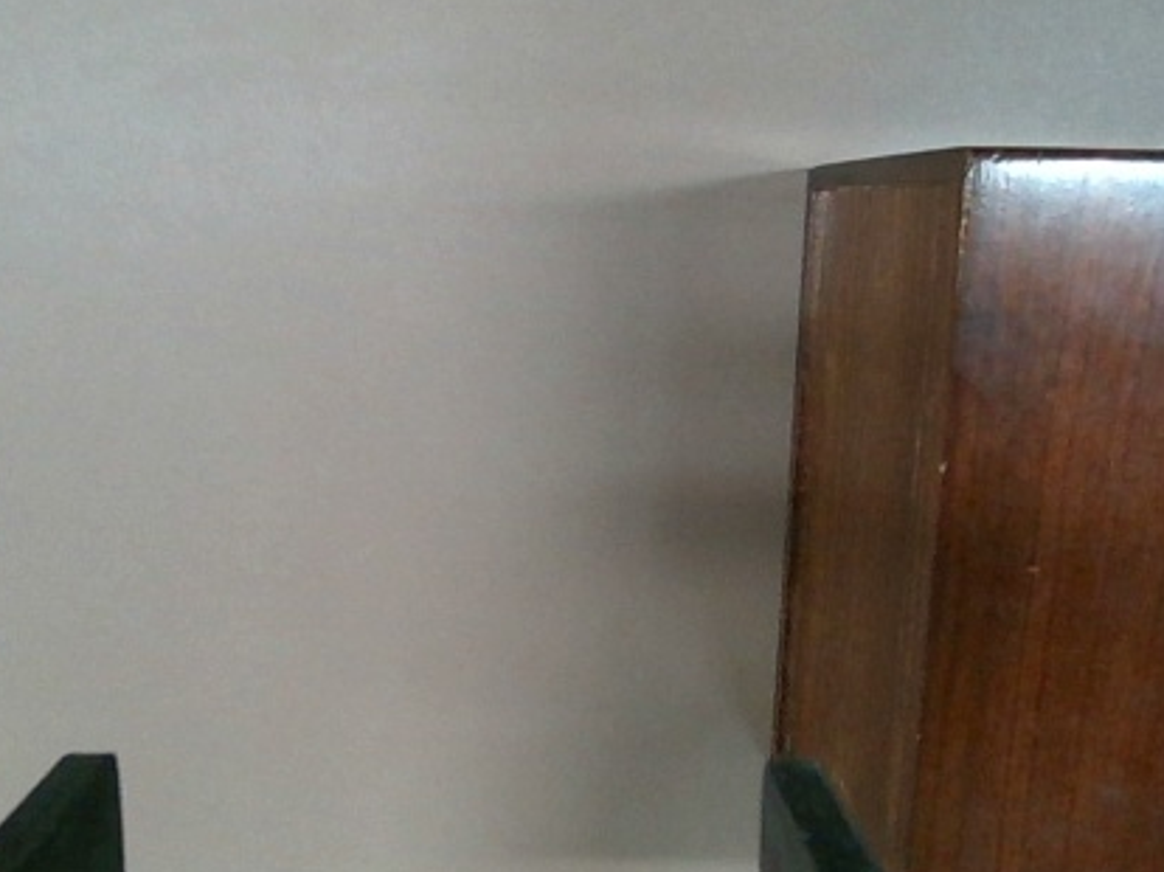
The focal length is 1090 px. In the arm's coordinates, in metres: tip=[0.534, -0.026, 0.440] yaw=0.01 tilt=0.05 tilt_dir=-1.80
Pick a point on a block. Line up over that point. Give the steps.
Block: at (1092, 617)
Spot straight below the gripper: (501, 403)
Error right in the picture ≈ 0.224 m
Error up in the picture ≈ -0.056 m
Picture right, in the arm's axes = (cos(yaw), sin(yaw)) = (cos(0.01), sin(0.01)) = (1.000, 0.010)
Picture up, in the arm's axes = (-sin(yaw), cos(yaw)) = (-0.010, 1.000)
Move = error right × picture right + error up × picture up = 0.224 × (1.000, 0.010) + (-0.056) × (-0.010, 1.000) = (0.225, -0.054) m
New position = tip + move = (0.534, -0.026) + (0.225, -0.054) = (0.759, -0.080) m
Length of the move = √(0.225² + (-0.054)²) = 0.231 m
Lined up before moving (within 0.02 m)? 0.231 ≥ 0.02, so no
